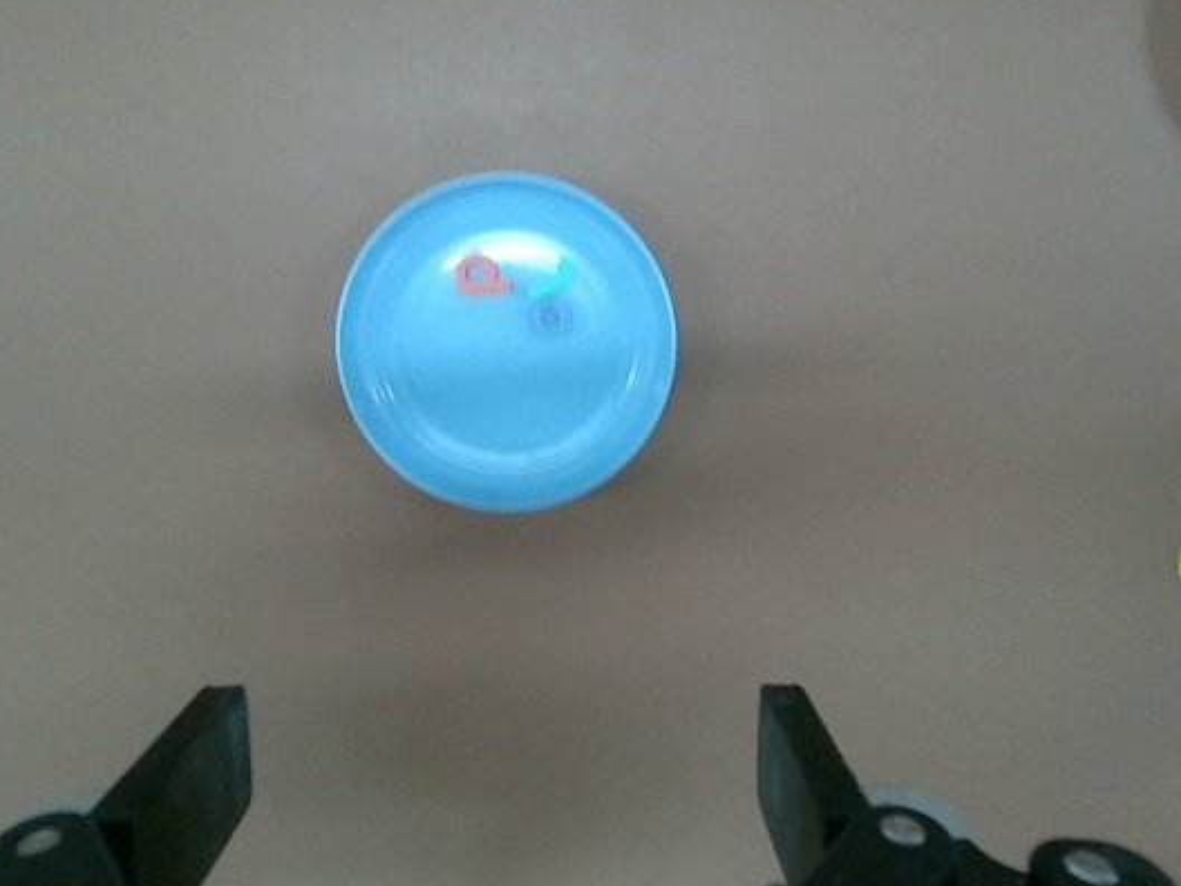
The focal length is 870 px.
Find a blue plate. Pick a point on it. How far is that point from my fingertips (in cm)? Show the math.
Where the fingertips would meet: pixel (507, 704), depth: about 16.4 cm
Blue plate: pixel (506, 437), depth: about 53.0 cm
Forward = object depth - fingertip depth = 53.0 - 16.4 = 36.6 cm
Right of the fingertips: about -2.3 cm
Down from the fingertips: about -2.5 cm
Straight-line distance = sqrt(forward^2 + right^2 + down^2) = sqrt(36.6^2 + (-2.3)^2 + (-2.5)^2) = 36.8 cm
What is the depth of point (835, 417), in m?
0.542
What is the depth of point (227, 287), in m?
0.514
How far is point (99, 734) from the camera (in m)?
0.560
